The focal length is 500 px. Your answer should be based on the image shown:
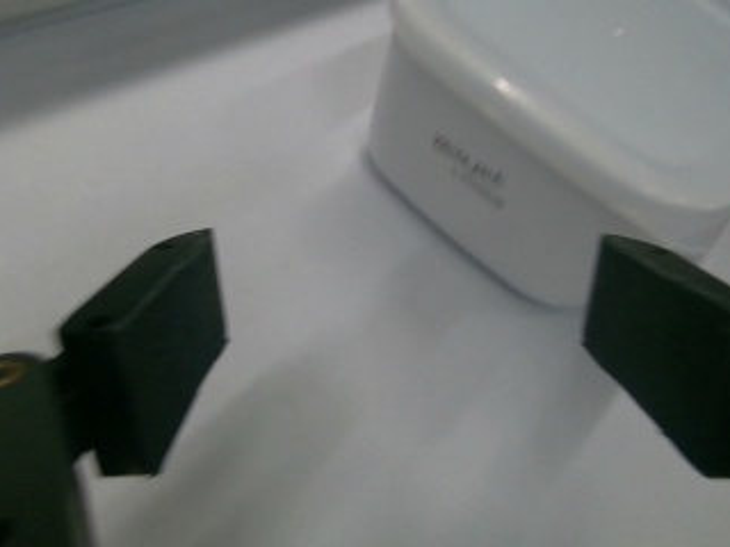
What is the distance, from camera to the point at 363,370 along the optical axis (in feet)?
0.480

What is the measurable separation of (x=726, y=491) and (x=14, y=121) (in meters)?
0.258

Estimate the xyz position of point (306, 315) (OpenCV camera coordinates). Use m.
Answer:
(-0.018, 0.013, 0.152)

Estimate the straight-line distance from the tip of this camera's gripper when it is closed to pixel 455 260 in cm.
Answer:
6.7

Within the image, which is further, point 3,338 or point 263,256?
point 263,256

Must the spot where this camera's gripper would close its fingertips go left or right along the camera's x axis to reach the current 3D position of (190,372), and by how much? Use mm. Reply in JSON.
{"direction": "left", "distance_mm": 43}

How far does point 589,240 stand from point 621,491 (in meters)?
0.073

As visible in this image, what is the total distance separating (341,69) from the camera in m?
0.218

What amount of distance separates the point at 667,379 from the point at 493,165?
0.084 m

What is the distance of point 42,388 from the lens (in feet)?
0.213

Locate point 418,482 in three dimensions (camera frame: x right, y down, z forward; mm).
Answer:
(14, 56, 132)

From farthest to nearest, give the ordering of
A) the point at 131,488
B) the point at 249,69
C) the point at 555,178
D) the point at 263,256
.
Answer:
the point at 249,69
the point at 263,256
the point at 555,178
the point at 131,488

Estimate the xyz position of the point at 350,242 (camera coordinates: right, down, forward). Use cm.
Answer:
(-0.5, -1.1, 17.0)

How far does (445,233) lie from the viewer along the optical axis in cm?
17.9

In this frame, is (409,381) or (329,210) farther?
(329,210)

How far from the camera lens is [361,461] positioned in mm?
132

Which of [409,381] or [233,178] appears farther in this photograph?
[233,178]

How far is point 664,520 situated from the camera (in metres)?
0.139

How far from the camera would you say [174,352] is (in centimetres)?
8.3

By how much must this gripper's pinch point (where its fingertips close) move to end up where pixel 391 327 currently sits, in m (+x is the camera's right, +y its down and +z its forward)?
(-0.003, 0.015, 0.044)

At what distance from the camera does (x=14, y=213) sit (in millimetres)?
150

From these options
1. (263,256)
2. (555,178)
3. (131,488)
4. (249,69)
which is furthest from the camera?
(249,69)

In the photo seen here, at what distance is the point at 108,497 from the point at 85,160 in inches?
4.25

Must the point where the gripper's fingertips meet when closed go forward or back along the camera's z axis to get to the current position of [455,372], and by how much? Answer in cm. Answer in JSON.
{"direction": "forward", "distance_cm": 4.0}

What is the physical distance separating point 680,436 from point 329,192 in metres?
0.131

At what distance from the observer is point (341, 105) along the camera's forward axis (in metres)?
0.205

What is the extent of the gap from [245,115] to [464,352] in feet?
0.397
